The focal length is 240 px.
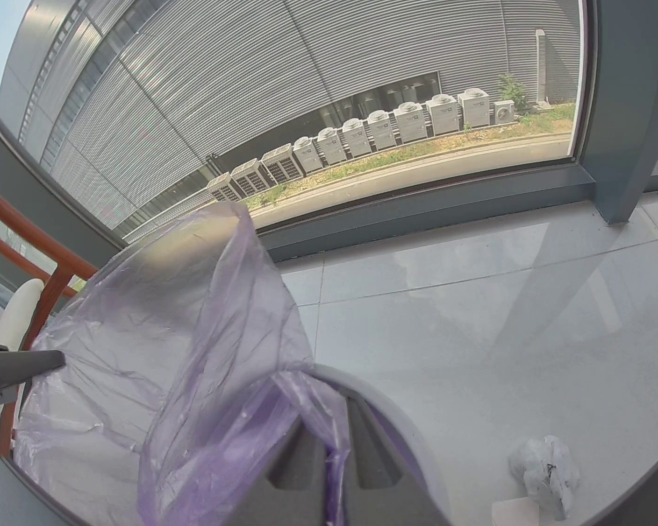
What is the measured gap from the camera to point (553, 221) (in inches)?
14.98

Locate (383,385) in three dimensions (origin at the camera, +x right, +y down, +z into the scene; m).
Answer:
(0.089, 0.201, 0.366)

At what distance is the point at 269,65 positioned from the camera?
1.128 ft

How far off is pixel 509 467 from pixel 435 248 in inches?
15.89

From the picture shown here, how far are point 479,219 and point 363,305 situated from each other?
29.9 cm

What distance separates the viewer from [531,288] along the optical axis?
0.342m

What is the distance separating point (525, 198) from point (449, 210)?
16.5 cm

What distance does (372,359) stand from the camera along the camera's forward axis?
1.306 ft

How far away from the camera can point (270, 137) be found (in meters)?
0.462

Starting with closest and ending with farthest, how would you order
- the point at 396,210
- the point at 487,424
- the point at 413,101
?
the point at 487,424
the point at 413,101
the point at 396,210

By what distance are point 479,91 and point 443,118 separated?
0.275 feet

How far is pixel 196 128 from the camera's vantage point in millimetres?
441

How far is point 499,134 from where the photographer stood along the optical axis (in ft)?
1.264

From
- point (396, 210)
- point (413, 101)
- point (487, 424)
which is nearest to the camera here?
point (487, 424)

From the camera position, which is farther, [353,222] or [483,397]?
[353,222]

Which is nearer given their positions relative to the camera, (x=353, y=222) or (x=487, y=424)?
(x=487, y=424)

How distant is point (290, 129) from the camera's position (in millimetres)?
445

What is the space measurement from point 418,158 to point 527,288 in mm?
327

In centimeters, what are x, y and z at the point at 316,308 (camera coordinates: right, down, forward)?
(-2.7, 9.6, 50.7)

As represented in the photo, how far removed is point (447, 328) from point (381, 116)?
398 millimetres

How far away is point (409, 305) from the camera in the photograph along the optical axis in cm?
42.7

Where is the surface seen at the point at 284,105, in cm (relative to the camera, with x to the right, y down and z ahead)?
(-8.4, -29.4, 40.5)

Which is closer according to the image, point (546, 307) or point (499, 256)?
point (546, 307)
